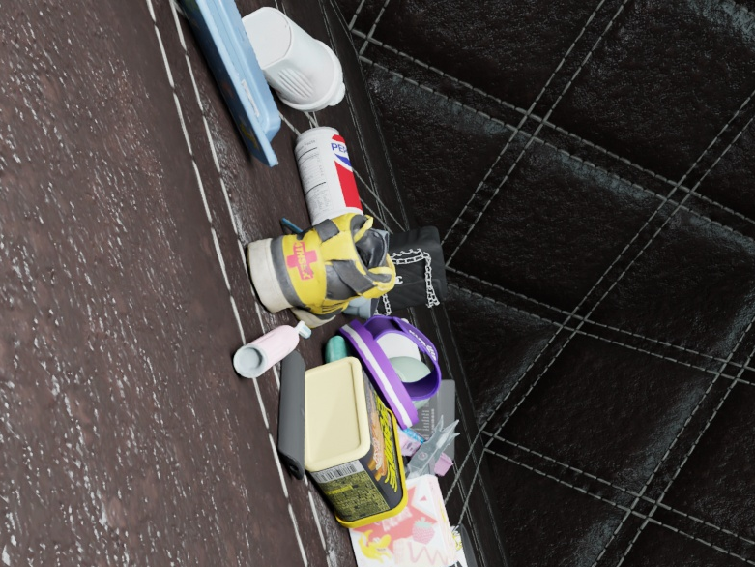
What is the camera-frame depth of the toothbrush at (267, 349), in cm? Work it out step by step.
Edges: (236, 372), (303, 322)
Actual size parallel to the image plane ≈ 7.4 cm
Apparent size = sqrt((303 - 236)^2 + (372 - 322)^2) = 84 px
Focal length ≈ 890 px
Distance from the camera = focal length * actual size / apparent size = 890 * 7.4 / 84 = 78.4 cm
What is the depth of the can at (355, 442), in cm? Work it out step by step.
Edges: (338, 360), (363, 525)
Actual size parallel to the image plane ≈ 16.2 cm
Apparent size = sqrt((363 - 338)^2 + (525 - 360)^2) = 167 px
Distance from the camera = focal length * actual size / apparent size = 890 * 16.2 / 167 = 86.3 cm
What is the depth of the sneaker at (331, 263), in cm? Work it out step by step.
Edges: (252, 285), (389, 244)
Actual size parallel to the image plane ≈ 14.6 cm
Apparent size = sqrt((389 - 252)^2 + (285 - 244)^2) = 143 px
Distance from the camera = focal length * actual size / apparent size = 890 * 14.6 / 143 = 90.9 cm
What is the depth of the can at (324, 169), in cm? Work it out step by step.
Edges: (315, 127), (337, 216)
Actual size parallel to the image plane ≈ 12.5 cm
Apparent size = sqrt((337 - 315)^2 + (216 - 127)^2) = 92 px
Distance from the camera = focal length * actual size / apparent size = 890 * 12.5 / 92 = 120.9 cm
